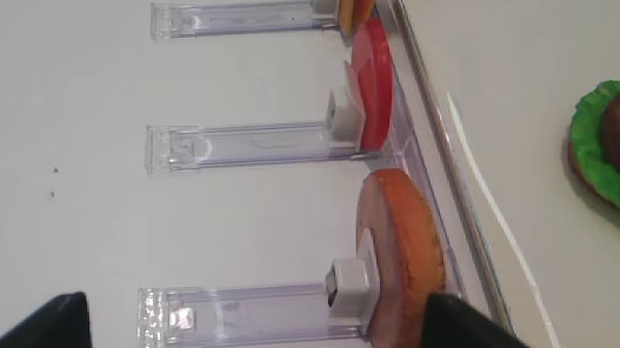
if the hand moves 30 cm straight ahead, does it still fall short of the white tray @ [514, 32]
Yes
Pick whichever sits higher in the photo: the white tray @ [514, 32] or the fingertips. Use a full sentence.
In the photo, the white tray @ [514, 32] appears higher than the fingertips.
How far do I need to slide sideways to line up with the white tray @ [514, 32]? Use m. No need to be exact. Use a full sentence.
The sideways correction needed to align the end effector with the white tray @ [514, 32] is 0.22 m right.
